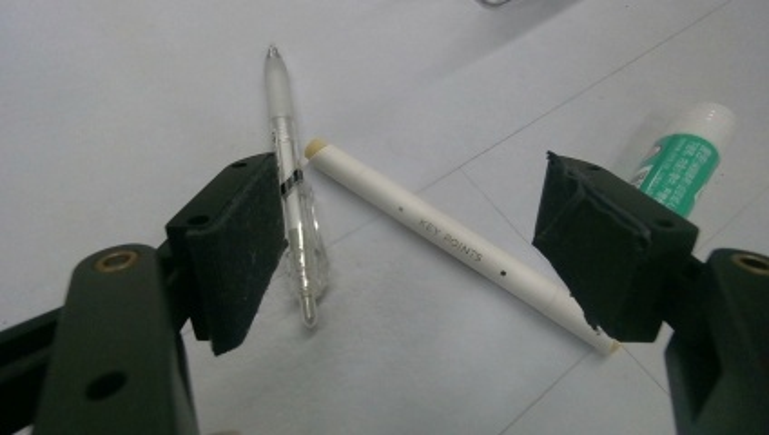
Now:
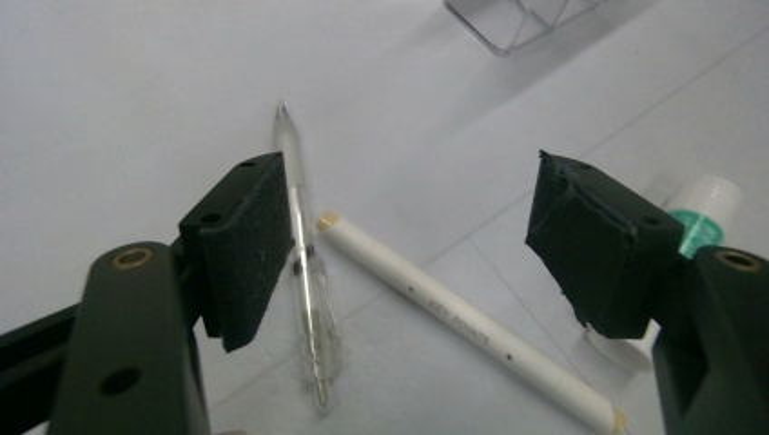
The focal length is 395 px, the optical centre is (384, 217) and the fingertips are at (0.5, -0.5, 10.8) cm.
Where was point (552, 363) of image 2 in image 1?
[547, 281]
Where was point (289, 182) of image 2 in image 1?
[278, 114]
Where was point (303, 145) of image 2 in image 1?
[293, 84]
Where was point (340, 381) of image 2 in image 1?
[326, 302]
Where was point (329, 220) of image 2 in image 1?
[317, 146]
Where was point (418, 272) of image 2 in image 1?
[411, 198]
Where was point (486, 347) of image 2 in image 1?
[479, 265]
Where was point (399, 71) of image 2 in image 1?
[391, 20]
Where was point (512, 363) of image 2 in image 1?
[505, 279]
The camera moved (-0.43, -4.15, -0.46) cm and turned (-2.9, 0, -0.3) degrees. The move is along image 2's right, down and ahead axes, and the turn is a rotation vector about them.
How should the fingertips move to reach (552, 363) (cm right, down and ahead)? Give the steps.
Same point in image 1: (547, 281)
Lens distortion: small
Corrected for the turn = (547, 281) rotated by (2.9, 0, 0.3) degrees = (546, 261)
Parallax in y = 261 − 363 = -102 px
Pixels from centre = 261 − 217 = 44 px
Depth = (focal length × move down − pixels from centre × move ahead) / parallax = (395 × (-4.15) − 44 × (-0.46)) / (-102) = (-1639.25 − (-20.24)) / (-102) = -1619.01 / (-102) = 15.9 cm
Right of the camera = (x − centre x) × depth / focal length = (552 − 384) × 15.9 / 395 = 6.8 cm
Down from the camera = (y − centre y) × depth / focal length = (363 − 217) × 15.9 / 395 = 5.9 cm
From the fingertips = (right, down, depth) − fingertips = (6.8, 5.9, 15.9) − (0.5, -0.5, 10.8) = (6.3, 6.4, 5.1) cm
Is that point where the fingertips would close? no
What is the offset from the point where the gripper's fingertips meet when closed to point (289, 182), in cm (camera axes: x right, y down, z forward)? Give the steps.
Same point in image 1: (278, 114)
Lens distortion: small
Corrected for the turn = (278, 114) rotated by (2.9, 0, 0.3) degrees = (277, 92)
Parallax in y = 92 − 182 = -90 px
Pixels from centre = 92 − 217 = -125 px
Depth = (focal length × move down − pixels from centre × move ahead) / parallax = (395 × (-4.15) − (-125) × (-0.46)) / (-90) = (-1639.25 − 57.5) / (-90) = -1696.75 / (-90) = 18.9 cm
Right of the camera = (x − centre x) × depth / focal length = (289 − 384) × 18.9 / 395 = -4.5 cm
Down from the camera = (y − centre y) × depth / focal length = (182 − 217) × 18.9 / 395 = -1.7 cm
From the fingertips = (right, down, depth) − fingertips = (-4.5, -1.7, 18.9) − (0.5, -0.5, 10.8) = (-5.0, -1.2, 8.1) cm
Is that point where the fingertips would close? no
